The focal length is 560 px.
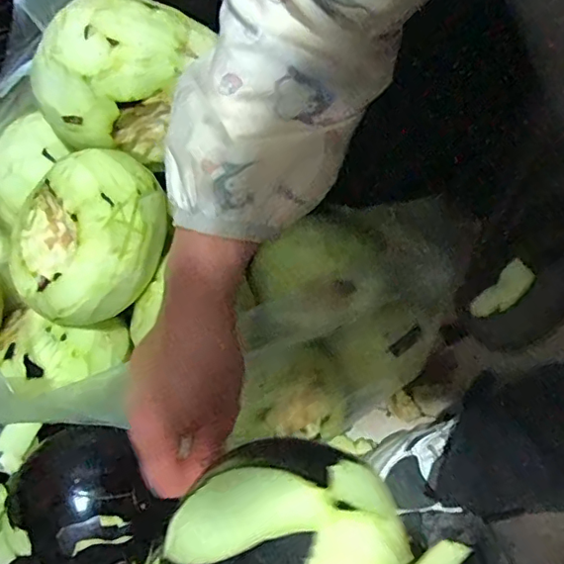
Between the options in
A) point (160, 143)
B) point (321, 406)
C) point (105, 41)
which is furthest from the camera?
point (321, 406)

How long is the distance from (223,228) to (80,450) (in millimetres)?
264

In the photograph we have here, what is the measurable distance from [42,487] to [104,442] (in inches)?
2.20

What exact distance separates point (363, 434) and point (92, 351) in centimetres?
30.4

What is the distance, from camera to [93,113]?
40.0 cm

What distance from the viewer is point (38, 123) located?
47.0 centimetres

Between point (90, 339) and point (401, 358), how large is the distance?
0.28 m

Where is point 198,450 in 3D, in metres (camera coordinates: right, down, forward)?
(-0.048, 0.097, 0.323)

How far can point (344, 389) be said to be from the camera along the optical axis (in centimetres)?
51.2

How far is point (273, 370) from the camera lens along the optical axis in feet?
1.57

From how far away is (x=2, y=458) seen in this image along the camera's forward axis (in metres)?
0.48

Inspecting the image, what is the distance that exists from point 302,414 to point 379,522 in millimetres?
311

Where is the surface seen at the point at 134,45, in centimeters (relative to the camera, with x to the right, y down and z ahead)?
(-10.3, -16.6, 38.7)

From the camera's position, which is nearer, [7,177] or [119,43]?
[119,43]

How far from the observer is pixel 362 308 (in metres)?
0.48

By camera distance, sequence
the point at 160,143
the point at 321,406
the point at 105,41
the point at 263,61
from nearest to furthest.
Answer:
the point at 263,61
the point at 105,41
the point at 160,143
the point at 321,406

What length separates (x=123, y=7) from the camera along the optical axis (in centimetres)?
39.4

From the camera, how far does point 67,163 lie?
39.0 centimetres

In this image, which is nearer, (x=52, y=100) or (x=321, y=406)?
(x=52, y=100)

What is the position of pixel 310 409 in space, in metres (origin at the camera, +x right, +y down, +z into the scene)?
(0.025, 0.114, 0.503)

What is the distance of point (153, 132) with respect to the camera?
1.433 feet

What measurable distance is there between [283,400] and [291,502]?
0.991ft

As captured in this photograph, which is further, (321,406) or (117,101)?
(321,406)
